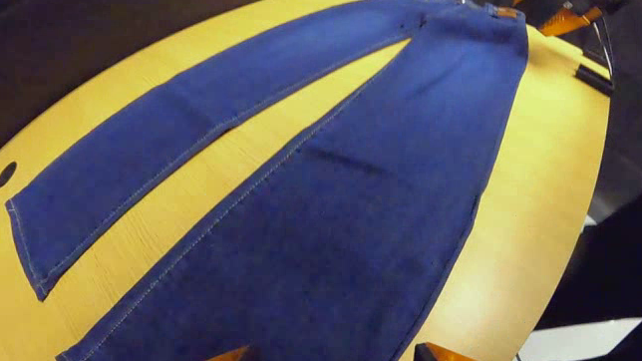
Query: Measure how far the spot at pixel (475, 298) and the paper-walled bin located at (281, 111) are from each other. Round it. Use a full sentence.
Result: I can't find the paper-walled bin in this picture.
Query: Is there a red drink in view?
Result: No.
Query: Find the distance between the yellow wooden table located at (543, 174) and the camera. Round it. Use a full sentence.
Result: The yellow wooden table located at (543, 174) is at a depth of 0.27 m.
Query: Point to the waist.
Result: (483, 15)
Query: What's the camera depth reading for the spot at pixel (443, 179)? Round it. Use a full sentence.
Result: Measured from the camera, the spot at pixel (443, 179) is 0.27 m away.
